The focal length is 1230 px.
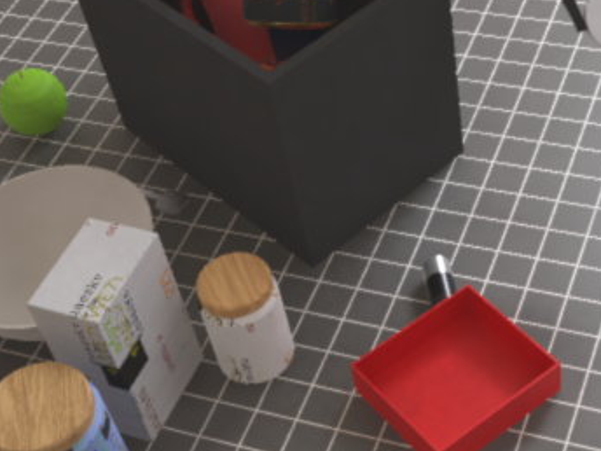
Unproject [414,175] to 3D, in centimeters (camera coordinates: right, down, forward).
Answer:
(10.9, -4.7, 116.9)

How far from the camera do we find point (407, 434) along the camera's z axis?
3.190 feet

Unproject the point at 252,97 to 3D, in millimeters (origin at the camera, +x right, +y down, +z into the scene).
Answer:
(-39, -104, 1013)

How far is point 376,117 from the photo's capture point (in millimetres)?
1087

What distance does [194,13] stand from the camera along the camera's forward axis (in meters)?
1.285

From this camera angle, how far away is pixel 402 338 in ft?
3.365

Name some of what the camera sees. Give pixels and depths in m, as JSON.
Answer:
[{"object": "tray", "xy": [456, 378], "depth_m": 1.017}, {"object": "box", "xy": [119, 324], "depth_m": 0.943}, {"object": "battery", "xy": [437, 280], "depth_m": 1.064}, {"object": "jar", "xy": [245, 317], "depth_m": 0.990}]

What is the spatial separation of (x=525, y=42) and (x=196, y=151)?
0.376 meters

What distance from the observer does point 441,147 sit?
3.857ft

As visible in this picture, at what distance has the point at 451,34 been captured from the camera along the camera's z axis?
3.610 feet

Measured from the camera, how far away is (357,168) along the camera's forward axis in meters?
1.104

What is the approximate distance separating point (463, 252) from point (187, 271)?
25.7cm

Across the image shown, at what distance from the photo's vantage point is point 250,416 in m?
1.030

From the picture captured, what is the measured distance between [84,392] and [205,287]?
144 mm

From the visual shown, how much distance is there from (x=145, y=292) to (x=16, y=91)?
40.0cm
